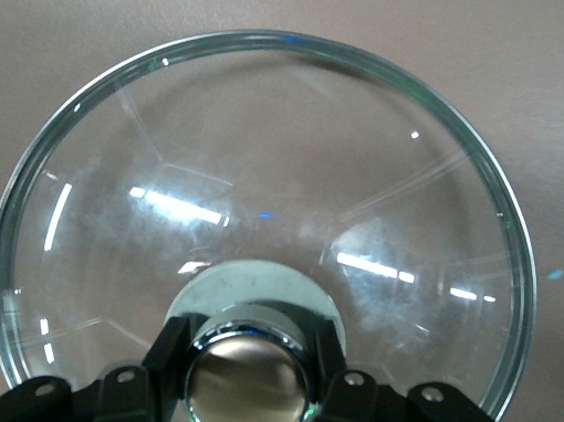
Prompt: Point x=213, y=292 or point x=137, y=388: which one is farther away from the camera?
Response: point x=213, y=292

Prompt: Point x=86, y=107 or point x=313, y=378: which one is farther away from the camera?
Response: point x=86, y=107

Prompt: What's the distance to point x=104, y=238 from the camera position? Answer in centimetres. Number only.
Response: 21.9

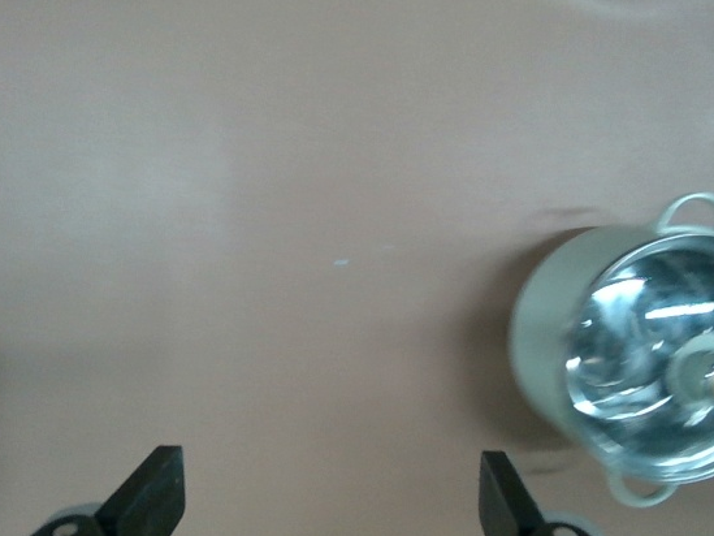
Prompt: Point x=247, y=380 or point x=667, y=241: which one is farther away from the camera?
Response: point x=247, y=380

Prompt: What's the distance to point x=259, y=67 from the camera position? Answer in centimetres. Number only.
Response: 53.9

